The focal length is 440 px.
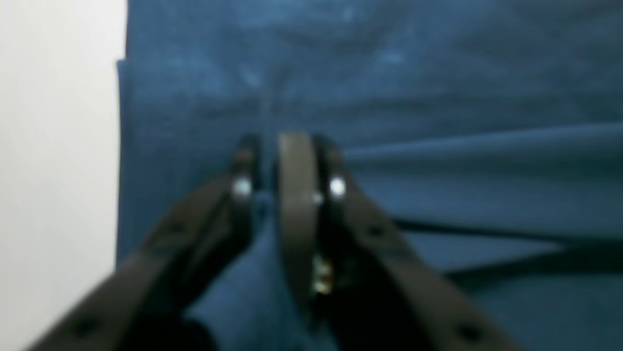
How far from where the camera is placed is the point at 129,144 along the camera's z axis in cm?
13.7

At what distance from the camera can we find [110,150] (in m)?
0.138

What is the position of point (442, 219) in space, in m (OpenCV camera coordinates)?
(0.042, 0.015, 0.148)

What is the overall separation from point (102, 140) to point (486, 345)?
12.4 cm

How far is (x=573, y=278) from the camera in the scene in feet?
0.532

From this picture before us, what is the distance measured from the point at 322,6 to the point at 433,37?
0.042 metres

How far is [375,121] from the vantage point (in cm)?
15.3

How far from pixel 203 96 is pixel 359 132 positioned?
0.173 feet

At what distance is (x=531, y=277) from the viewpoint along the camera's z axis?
0.525 feet

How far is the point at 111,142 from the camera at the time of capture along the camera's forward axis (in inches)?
5.45

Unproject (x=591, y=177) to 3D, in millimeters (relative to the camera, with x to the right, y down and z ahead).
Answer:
(98, 1, 164)

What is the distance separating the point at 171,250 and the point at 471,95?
12.4 centimetres

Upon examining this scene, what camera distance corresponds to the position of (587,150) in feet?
0.537

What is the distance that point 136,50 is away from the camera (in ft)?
0.460

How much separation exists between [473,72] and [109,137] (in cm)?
12.7

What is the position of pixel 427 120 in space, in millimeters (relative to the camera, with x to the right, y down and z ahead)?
(39, -19, 158)

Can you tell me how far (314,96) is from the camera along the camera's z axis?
5.91 inches

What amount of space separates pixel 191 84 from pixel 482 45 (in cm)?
10.4
